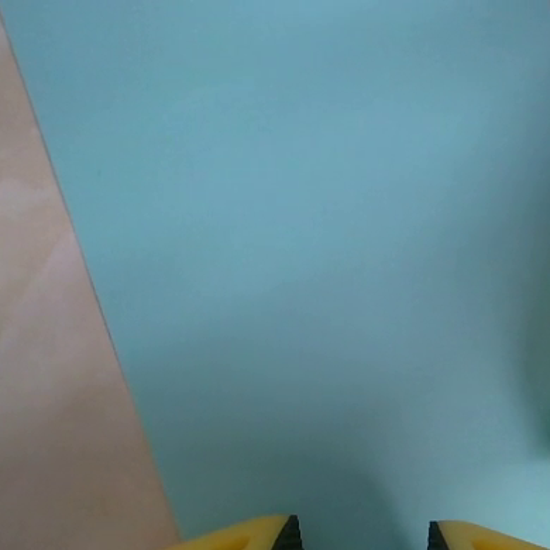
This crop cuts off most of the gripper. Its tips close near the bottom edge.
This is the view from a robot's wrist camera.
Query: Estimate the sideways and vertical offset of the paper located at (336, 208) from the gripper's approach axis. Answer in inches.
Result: left by 0.2, up by 2.0
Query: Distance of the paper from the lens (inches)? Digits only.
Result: 3.9
